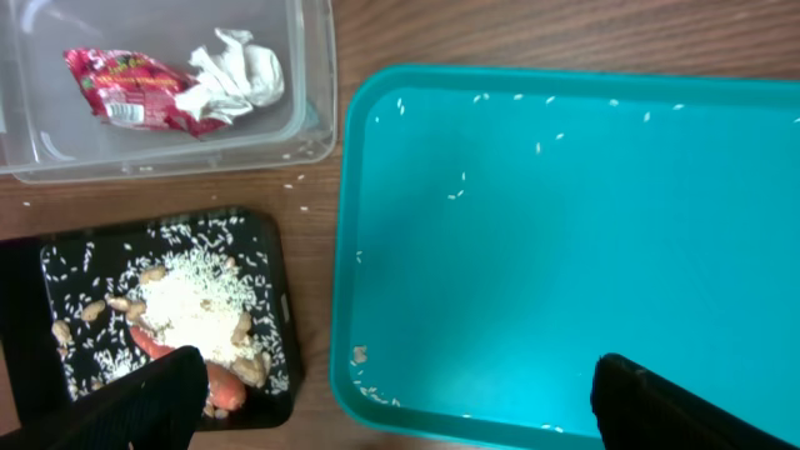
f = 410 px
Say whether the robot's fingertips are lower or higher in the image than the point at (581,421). In the image, the robot's fingertips appear higher than the point at (581,421).
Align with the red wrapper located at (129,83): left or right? Left, no doubt.
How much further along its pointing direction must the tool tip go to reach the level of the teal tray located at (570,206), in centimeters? Approx. 22.2 centimeters.
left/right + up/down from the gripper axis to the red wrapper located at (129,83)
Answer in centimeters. Move the gripper 22.6 centimeters to the left and 3.2 centimeters up.
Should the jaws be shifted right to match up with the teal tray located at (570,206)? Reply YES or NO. YES
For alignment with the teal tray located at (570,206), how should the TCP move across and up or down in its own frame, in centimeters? Aligning the claw with the teal tray located at (570,206) in the gripper's own frame takes 13.3 centimeters to the right and 5.4 centimeters down.
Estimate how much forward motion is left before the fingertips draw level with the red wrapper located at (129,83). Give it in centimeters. About 28.1 centimeters.
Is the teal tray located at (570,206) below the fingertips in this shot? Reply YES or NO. NO.
